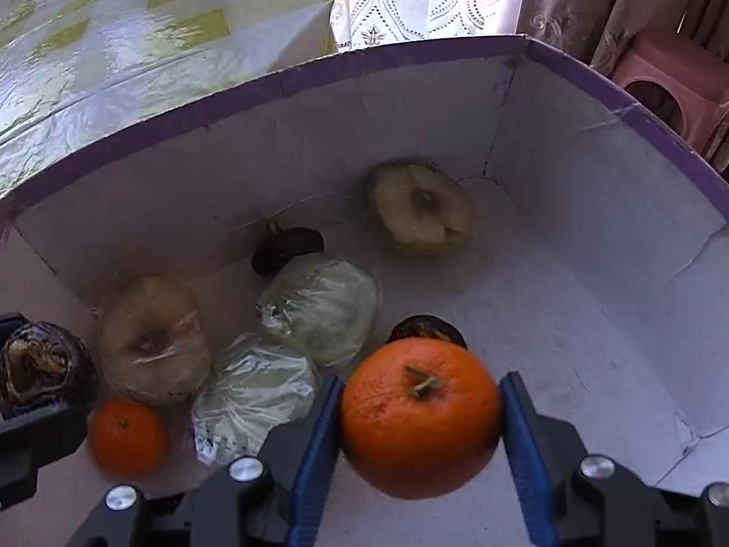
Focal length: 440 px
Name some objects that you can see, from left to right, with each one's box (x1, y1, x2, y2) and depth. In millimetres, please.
- clear plastic wrapped item: [98, 275, 212, 407]; 176 mm
- clear plastic wrapped item: [191, 334, 317, 463]; 177 mm
- clear plastic wrapped item: [257, 254, 380, 366]; 206 mm
- pale dried fruit ring: [371, 164, 475, 254]; 247 mm

